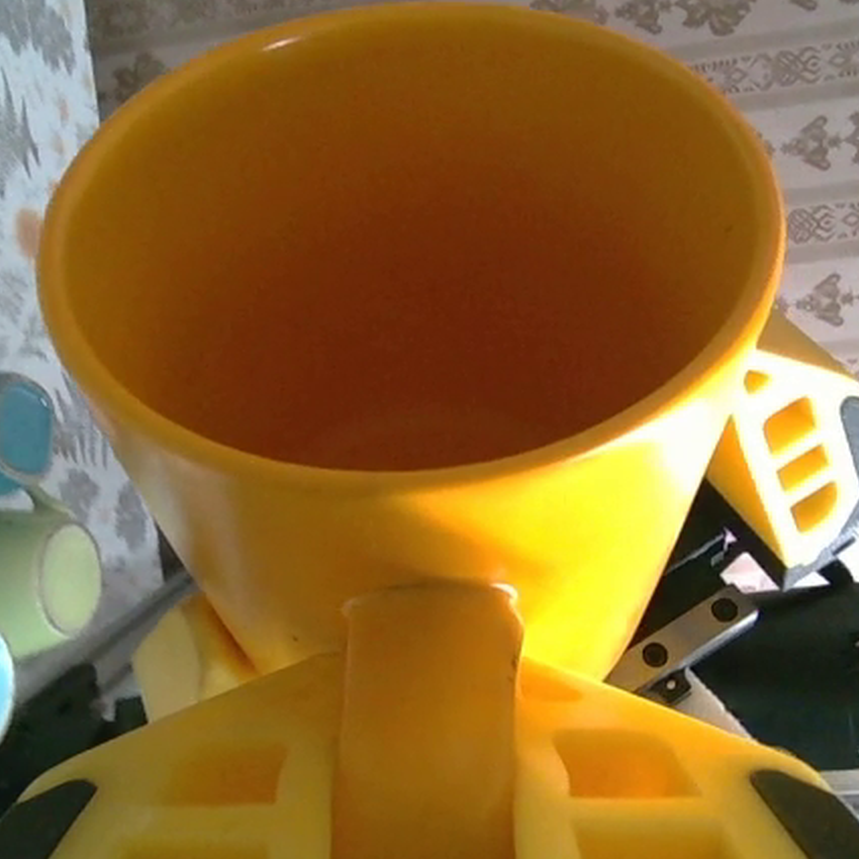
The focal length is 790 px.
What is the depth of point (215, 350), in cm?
12.0
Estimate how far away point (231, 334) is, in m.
0.123
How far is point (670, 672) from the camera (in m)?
0.188
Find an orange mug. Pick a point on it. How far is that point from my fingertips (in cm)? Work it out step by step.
Where the fingertips would meet: pixel (422, 687), depth ≈ 9.4 cm
Orange mug: pixel (411, 277), depth ≈ 13.6 cm
Ahead = object depth - fingertip depth = 13.6 - 9.4 = 4.2 cm
Right of the fingertips ≈ -0.1 cm
Down from the fingertips ≈ -5.5 cm
Total distance = sqrt(ahead^2 + right^2 + down^2) = sqrt(4.2^2 + (-0.1)^2 + (-5.5)^2) = 6.9 cm
